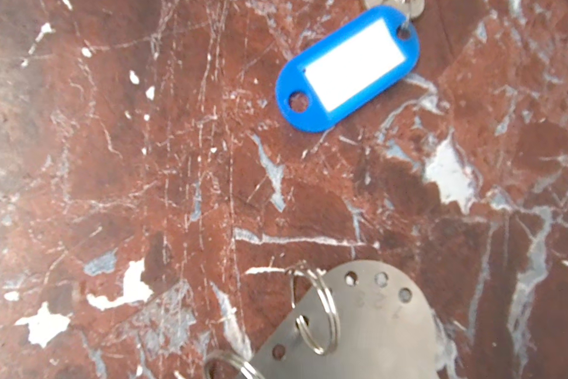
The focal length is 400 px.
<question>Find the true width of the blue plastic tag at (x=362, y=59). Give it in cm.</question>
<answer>2.2 centimetres</answer>
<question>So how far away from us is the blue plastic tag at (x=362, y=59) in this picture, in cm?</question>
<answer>12.0 centimetres</answer>
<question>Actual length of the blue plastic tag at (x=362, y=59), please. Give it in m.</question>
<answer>0.048 metres</answer>
